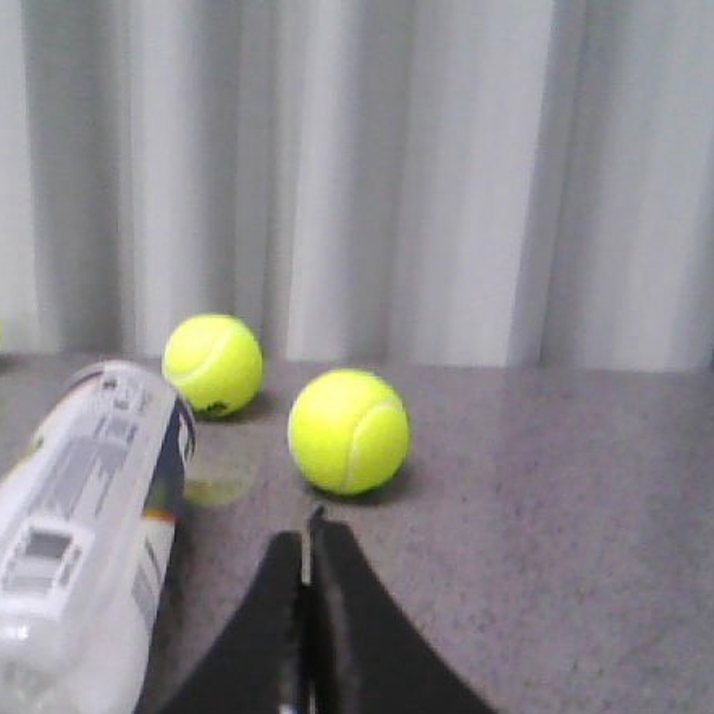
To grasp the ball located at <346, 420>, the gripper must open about 7 centimeters.
